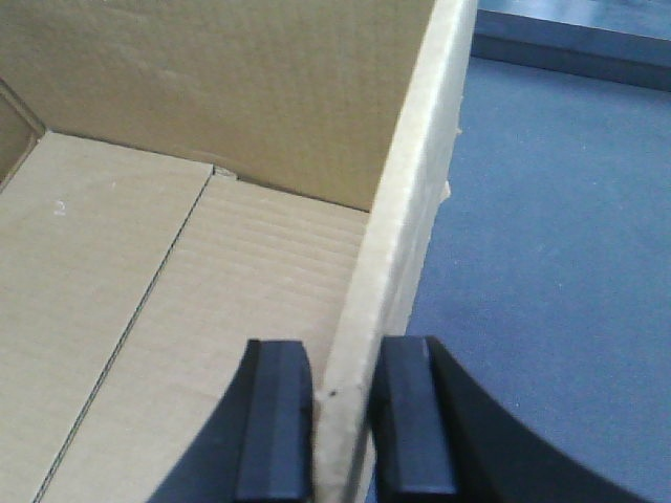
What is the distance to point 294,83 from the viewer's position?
0.27 meters

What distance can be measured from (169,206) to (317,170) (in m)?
0.11

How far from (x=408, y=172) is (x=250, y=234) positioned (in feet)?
0.79

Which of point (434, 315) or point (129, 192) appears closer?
point (129, 192)

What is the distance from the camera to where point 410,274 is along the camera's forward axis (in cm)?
15.6

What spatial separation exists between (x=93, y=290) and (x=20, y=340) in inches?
1.94

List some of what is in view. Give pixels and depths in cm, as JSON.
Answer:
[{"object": "conveyor", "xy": [545, 261], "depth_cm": 57.5}]

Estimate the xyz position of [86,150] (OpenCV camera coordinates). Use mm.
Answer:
(-184, -62, 385)

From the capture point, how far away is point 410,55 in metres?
0.22

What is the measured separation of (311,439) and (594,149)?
2.274 ft

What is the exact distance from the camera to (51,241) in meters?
0.34

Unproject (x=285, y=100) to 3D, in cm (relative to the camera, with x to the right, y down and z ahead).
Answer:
(-2.8, -7.3, 28.0)

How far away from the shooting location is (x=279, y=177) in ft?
1.11

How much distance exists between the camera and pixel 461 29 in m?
0.13

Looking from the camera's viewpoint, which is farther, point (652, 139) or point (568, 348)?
point (652, 139)

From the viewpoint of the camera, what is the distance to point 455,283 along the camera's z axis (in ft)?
1.73

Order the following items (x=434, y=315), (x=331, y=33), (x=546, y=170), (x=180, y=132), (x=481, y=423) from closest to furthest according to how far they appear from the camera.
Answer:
(x=481, y=423) → (x=331, y=33) → (x=180, y=132) → (x=434, y=315) → (x=546, y=170)

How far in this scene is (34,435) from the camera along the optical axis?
0.928ft
